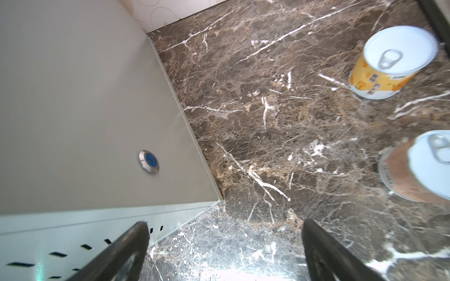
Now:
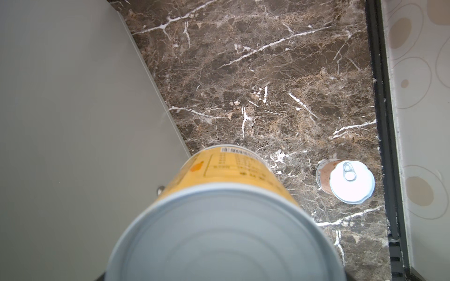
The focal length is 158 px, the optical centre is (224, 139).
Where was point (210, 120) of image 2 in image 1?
[225, 115]
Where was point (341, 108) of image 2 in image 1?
hidden
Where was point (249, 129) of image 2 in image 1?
[272, 119]
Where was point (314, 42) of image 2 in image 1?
[343, 20]
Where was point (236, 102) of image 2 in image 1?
[255, 93]
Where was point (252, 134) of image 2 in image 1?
[277, 124]
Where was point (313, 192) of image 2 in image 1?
[380, 199]
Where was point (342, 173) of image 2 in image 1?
[431, 152]
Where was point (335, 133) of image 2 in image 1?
[398, 110]
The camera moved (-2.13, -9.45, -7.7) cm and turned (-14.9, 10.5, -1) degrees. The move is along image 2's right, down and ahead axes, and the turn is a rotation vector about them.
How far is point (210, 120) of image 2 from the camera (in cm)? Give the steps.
In image 1: (225, 115)
Lens distortion: small
Corrected for the turn = (225, 115) rotated by (14.9, -10.5, 1) degrees = (195, 69)
Disparity in y = 69 − 120 = -51 px
Pixels from centre = 69 − 139 = -70 px
Depth = (focal length × move down − pixels from centre × move ahead) ÷ disparity = (158 × (-9.45) − (-70) × (-7.7)) ÷ (-51) = (-1493.1 − 539) ÷ (-51) = -2032.1 ÷ (-51) = 39.8 cm
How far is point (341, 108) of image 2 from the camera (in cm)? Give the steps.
In image 1: hidden, so can't triangulate
Depth by eye ≈ 35.6 cm
